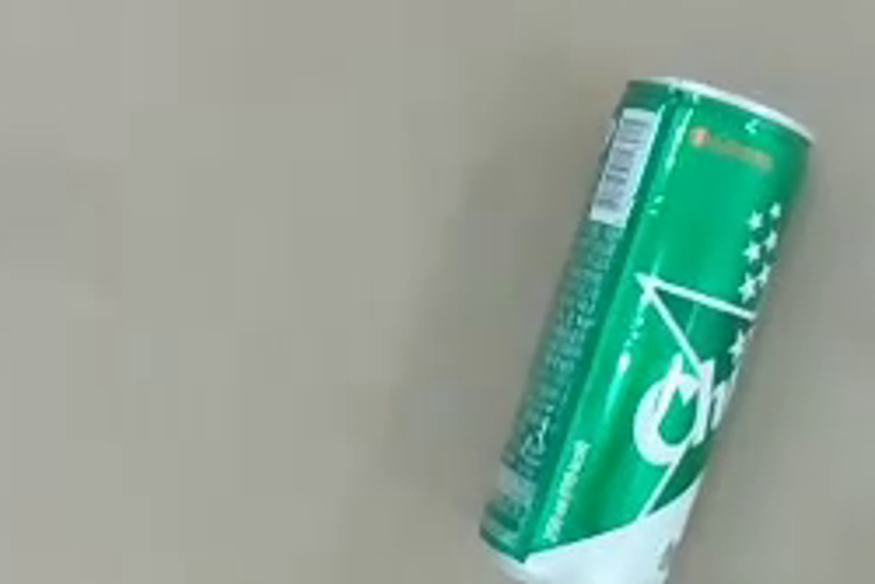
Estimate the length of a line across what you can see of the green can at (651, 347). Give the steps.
Actual size ≈ 5.0 cm
Endpoints: (551, 315), (741, 377)
Size in pixels = √((741 − 551)² + (377 − 315)²) = 200 px
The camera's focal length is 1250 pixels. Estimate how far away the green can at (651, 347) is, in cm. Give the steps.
Distance = focal length × actual size / size in pixels = 1250 × 5.0 / 200 = 31.2 cm
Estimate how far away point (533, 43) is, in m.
0.34
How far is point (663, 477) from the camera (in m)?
0.31
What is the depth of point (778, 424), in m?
0.35
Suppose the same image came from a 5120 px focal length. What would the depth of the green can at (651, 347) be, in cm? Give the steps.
Distance = focal length × actual size / size in pixels = 5120 × 5.0 / 200 = 128.0 cm
